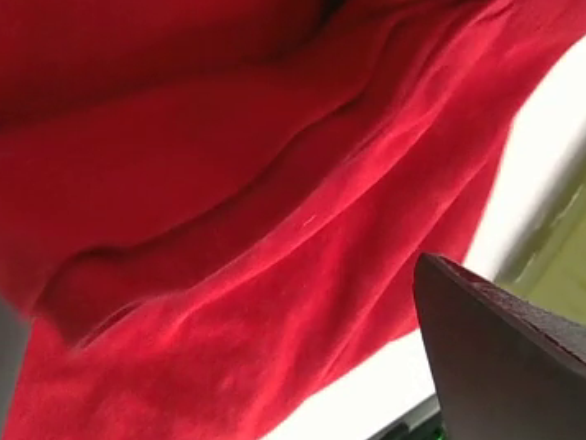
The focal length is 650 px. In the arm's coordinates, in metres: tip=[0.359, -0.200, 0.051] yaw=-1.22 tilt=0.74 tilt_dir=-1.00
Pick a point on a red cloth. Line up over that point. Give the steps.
Red cloth: pixel (123, 122)
Spot straight below the gripper: (120, 200)
Offset right in the picture ≈ -0.007 m
Offset up in the picture ≈ 0.037 m
Picture right, in the arm's axes = (cos(yaw), sin(yaw)) = (cos(-1.22), sin(-1.22)) = (0.344, -0.939)
Picture up, in the arm's axes = (-sin(yaw), cos(yaw)) = (0.939, 0.344)
Move = offset right × picture right + offset up × picture up = -0.007 × (0.344, -0.939) + 0.037 × (0.939, 0.344) = (0.032, 0.019) m
New position = tip + move = (0.359, -0.200) + (0.032, 0.019) = (0.391, -0.181) m
Distance to move = √(0.032² + 0.019²) = 0.037 m
Already lined up (within 0.02 m)? 0.037 ≥ 0.02, so no
